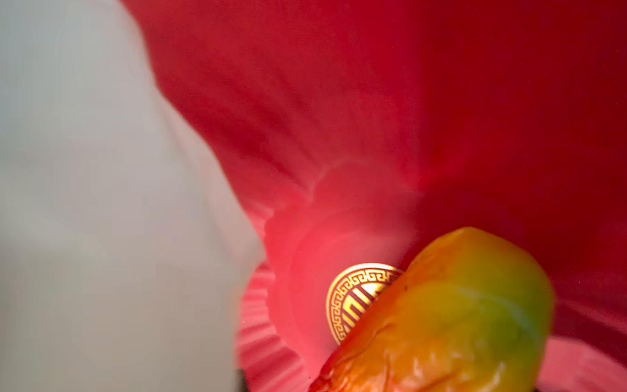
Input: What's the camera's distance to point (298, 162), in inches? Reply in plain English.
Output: The depth is 5 inches.
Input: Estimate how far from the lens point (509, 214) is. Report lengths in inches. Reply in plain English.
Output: About 3 inches.
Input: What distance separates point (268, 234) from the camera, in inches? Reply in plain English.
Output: Somewhere near 6 inches.
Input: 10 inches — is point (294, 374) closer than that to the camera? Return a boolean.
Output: true
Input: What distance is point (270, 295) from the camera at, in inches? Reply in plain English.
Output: Depth: 6 inches.
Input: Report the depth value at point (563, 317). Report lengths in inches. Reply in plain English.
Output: Roughly 3 inches.
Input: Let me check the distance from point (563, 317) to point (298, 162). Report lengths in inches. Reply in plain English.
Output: approx 4 inches
